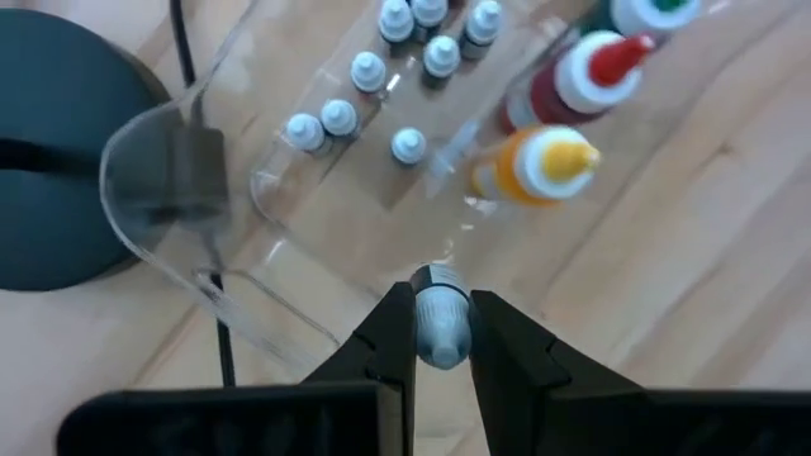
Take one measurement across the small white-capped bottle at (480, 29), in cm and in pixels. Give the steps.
Real span ≈ 1.8 cm
Opposite edges: (465, 24), (497, 35)
Span in pixels = √((497 - 465)² + (35 - 24)²) = 34 px
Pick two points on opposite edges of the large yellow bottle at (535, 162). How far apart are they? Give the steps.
Real span ≈ 3.2 cm
Opposite edges: (534, 128), (538, 206)
Span in pixels = √((538 - 534)² + (206 - 128)²) = 78 px
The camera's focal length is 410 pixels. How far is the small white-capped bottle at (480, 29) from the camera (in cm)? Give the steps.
Depth = focal length × real span / span in pixels = 410 × 1.8 / 34 = 21.7 cm
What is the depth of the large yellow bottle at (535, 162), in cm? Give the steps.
Depth = focal length × real span / span in pixels = 410 × 3.2 / 78 = 16.8 cm
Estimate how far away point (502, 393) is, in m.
0.076
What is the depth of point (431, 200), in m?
0.262
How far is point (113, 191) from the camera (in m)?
0.234
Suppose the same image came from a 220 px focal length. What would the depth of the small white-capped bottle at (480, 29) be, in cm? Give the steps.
Depth = focal length × real span / span in pixels = 220 × 1.8 / 34 = 11.6 cm
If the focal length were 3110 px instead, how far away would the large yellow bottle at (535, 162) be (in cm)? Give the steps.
Depth = focal length × real span / span in pixels = 3110 × 3.2 / 78 = 127.6 cm
